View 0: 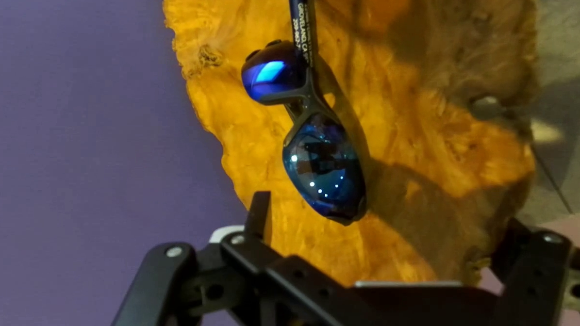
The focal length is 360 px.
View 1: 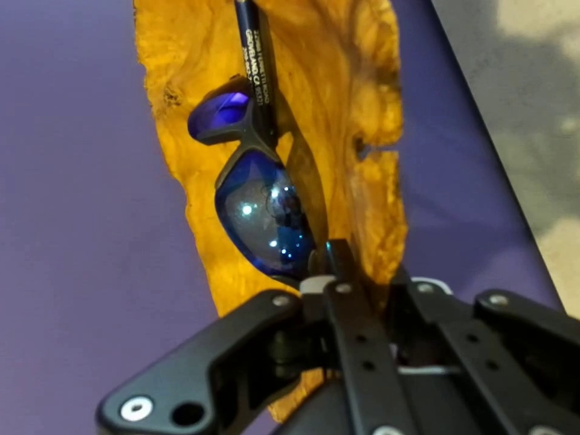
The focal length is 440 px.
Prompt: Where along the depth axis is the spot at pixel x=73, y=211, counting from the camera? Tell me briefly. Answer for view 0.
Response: Its depth is about 301 mm.

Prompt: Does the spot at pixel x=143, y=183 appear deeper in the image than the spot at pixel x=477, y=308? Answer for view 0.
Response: Yes.

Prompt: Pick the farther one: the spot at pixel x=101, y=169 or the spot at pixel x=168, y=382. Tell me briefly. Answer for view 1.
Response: Looks like the spot at pixel x=101, y=169.

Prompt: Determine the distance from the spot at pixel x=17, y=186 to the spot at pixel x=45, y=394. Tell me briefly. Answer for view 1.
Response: Somewhere around 178 mm.

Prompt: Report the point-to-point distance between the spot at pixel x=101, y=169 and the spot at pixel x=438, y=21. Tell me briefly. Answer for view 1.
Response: Looks like 454 mm.

